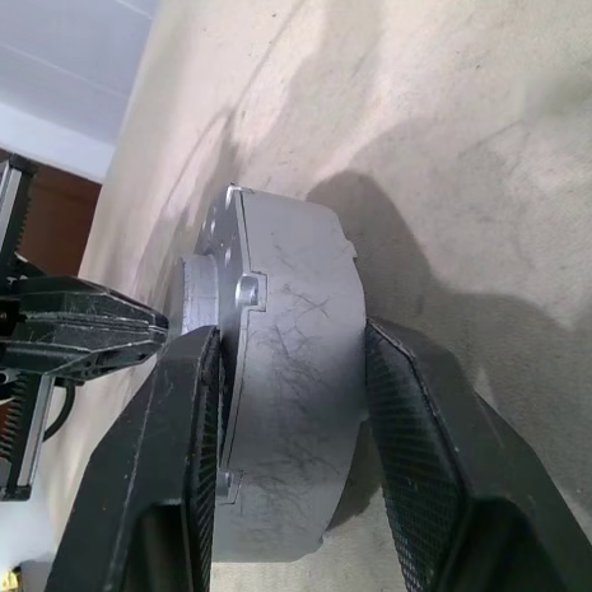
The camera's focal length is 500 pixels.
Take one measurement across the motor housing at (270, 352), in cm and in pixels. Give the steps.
True span ≈ 7.8 cm
Opposite edges: (256, 191), (290, 560)
Span in pixels = √((290 − 256)² + (560 − 191)²) = 371 px
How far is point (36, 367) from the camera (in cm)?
16.1
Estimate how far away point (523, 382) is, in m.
0.086
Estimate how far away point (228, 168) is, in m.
0.243
